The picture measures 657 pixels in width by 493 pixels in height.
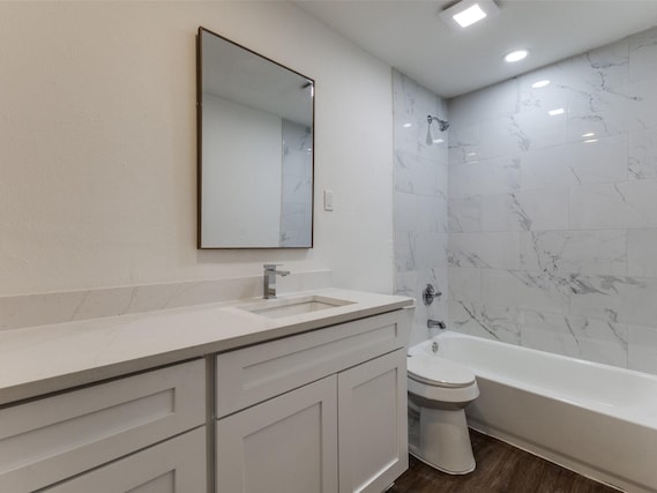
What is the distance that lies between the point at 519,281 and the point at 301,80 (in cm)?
202

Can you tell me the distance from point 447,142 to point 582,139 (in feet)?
3.10

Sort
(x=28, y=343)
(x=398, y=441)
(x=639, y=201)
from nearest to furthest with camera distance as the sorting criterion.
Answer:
(x=28, y=343) < (x=398, y=441) < (x=639, y=201)

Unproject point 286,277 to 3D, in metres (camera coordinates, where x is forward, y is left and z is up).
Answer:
(1.64, 0.21, -0.15)

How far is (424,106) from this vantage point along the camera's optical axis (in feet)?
8.38

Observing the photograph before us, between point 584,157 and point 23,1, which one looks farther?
point 584,157

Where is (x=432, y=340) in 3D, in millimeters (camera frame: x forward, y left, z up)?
(2518, -795, -715)

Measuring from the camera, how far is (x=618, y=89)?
2.00 metres

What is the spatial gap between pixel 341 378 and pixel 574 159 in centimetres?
212

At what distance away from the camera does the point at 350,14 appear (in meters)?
1.75

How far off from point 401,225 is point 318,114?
966 mm

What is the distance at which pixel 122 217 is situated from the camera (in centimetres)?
117

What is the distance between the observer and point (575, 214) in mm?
2160

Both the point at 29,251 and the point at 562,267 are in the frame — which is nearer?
the point at 29,251

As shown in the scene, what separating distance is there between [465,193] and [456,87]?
83 cm

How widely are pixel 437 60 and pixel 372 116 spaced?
60 centimetres

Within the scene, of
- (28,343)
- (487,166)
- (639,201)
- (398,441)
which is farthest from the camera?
(487,166)

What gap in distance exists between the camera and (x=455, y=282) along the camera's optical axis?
275 centimetres

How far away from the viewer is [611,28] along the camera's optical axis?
187 cm

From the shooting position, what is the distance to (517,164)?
7.91 ft

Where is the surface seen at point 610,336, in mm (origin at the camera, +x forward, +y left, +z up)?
(2028, -1748, -558)

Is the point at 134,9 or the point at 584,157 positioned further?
the point at 584,157

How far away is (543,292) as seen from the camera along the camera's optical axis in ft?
7.54
